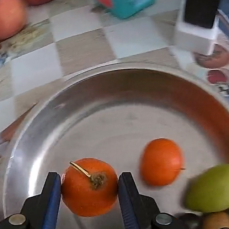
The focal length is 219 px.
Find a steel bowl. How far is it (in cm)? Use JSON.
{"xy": [117, 91], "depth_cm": 21.7}
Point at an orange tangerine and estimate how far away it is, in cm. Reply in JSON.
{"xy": [89, 187], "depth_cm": 11.6}
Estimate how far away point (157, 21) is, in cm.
26.1
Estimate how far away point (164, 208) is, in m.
0.178
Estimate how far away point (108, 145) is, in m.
0.212
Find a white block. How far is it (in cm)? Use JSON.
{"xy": [194, 40], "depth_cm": 21.5}
